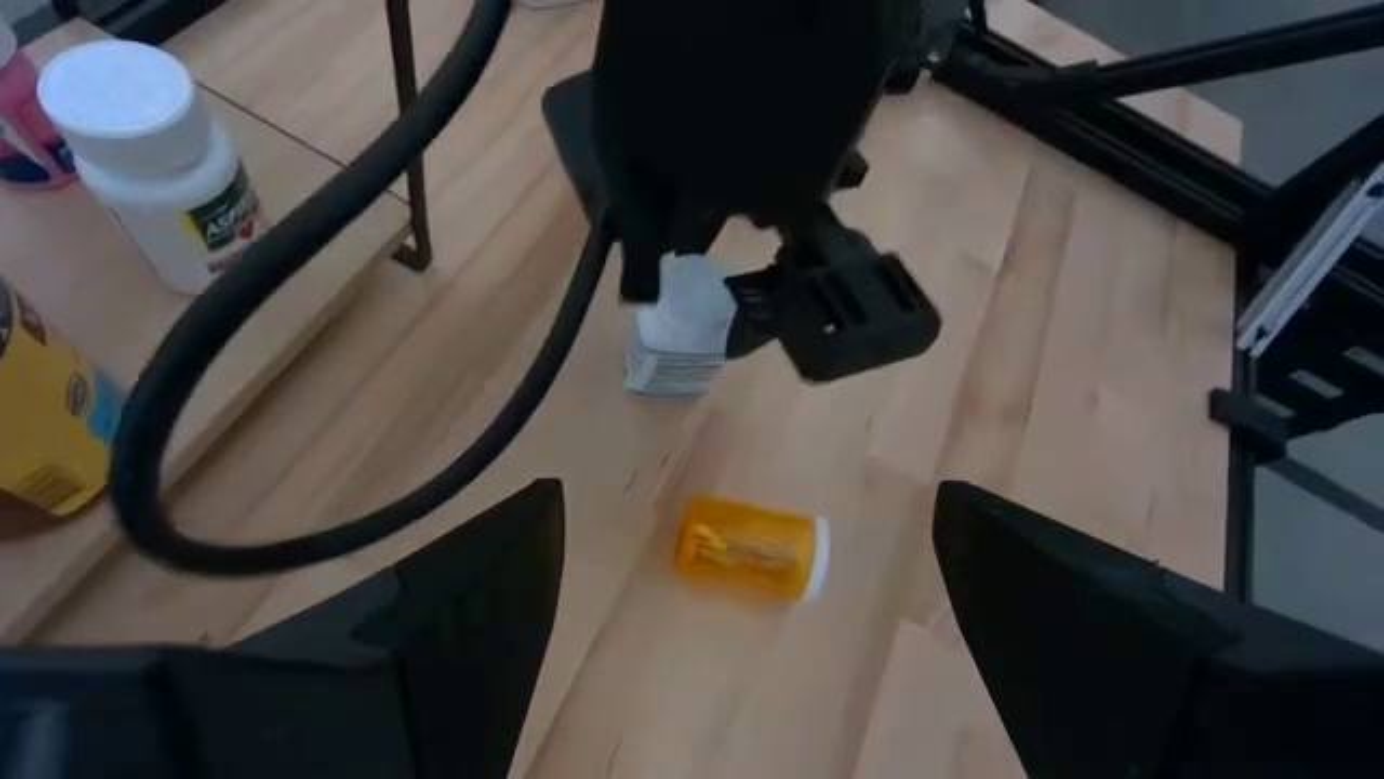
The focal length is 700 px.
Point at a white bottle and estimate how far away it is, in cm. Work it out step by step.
Pixel: (161, 169)
Endpoints: (96, 194), (213, 119)
Span in the image = √((213 - 96)² + (194 - 119)²) = 139 px
True span ≈ 4.7 cm
Depth = focal length · true span / span in the image = 700 · 4.7 / 139 = 23.7 cm
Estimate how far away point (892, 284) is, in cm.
23.5
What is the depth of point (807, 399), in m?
0.416
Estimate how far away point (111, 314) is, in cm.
29.1
